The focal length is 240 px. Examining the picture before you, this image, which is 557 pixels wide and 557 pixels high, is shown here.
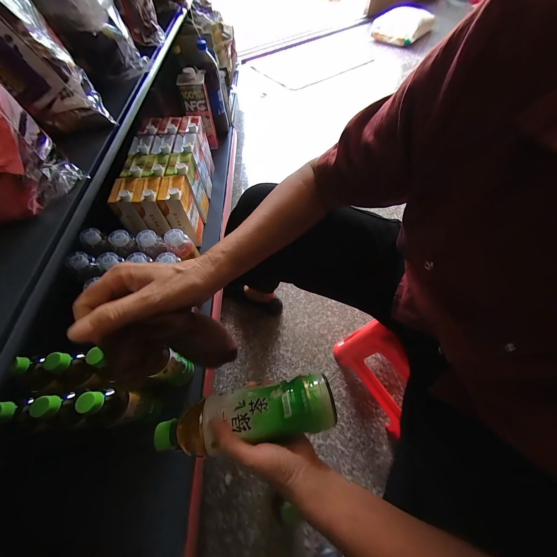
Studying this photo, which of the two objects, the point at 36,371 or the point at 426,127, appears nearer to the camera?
the point at 426,127

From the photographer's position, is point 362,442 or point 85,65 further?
point 362,442

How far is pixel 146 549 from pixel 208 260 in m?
0.667

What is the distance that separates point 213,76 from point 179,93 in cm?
19.0

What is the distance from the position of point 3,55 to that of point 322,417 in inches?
22.87

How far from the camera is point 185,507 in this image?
0.566m

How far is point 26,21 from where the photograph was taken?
12.26 inches

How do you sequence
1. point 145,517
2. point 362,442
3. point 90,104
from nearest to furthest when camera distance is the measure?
point 90,104
point 145,517
point 362,442

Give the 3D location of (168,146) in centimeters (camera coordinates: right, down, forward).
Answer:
(-34.1, -40.9, 74.5)

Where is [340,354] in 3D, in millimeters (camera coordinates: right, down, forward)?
(190, 235, 743)

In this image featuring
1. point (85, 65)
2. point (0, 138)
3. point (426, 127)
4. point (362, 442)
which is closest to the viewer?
point (426, 127)

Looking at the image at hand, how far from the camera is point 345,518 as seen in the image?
223mm

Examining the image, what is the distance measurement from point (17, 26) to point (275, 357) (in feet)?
2.601

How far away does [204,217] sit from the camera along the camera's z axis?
84.0cm

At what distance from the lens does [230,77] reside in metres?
1.299

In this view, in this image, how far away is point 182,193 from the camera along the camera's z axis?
659 millimetres

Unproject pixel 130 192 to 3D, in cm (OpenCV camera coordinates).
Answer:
(-39.5, -23.0, 64.4)

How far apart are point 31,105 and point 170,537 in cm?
83.4

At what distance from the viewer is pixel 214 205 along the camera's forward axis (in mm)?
938

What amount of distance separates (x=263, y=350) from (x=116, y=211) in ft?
1.920

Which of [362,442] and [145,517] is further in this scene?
[362,442]

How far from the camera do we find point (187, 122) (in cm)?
81.0

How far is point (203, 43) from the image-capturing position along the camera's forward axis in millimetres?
899
